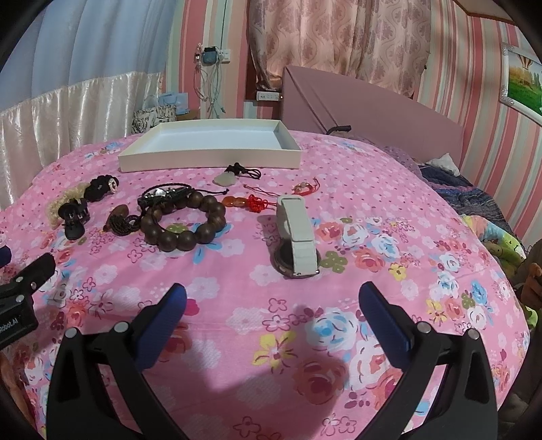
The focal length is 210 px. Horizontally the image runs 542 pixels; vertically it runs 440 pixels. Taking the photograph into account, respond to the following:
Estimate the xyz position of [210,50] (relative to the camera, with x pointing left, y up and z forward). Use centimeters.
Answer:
(37.4, 106.2, 92.1)

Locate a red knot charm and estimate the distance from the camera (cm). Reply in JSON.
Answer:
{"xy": [254, 202], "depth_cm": 24.9}

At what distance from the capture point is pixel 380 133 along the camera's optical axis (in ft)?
4.256

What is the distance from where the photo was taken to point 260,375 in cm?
10.7

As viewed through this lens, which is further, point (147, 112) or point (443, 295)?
point (147, 112)

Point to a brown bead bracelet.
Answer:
[184, 223]

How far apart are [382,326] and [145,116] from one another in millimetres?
1107

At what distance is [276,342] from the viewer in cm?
12.8

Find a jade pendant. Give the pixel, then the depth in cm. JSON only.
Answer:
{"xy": [225, 179], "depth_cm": 29.6}

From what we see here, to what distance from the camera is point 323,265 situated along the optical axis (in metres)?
0.187

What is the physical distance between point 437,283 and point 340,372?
0.512ft

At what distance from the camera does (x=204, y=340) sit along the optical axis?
0.403ft

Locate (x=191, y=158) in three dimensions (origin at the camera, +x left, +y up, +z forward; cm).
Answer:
(13.2, 10.4, 31.6)

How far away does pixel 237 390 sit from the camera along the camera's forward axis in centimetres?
9.7

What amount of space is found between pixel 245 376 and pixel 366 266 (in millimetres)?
147

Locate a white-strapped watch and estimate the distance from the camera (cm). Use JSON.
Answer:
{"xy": [298, 237], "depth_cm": 17.4}

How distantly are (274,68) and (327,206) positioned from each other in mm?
1273

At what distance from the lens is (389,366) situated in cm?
10.8

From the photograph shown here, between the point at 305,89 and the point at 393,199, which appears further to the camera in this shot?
the point at 305,89

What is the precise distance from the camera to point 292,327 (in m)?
0.138

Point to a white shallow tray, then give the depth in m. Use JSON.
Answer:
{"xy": [210, 158], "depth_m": 0.322}

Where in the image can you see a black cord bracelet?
(166, 195)

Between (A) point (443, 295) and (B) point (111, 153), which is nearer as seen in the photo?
(A) point (443, 295)
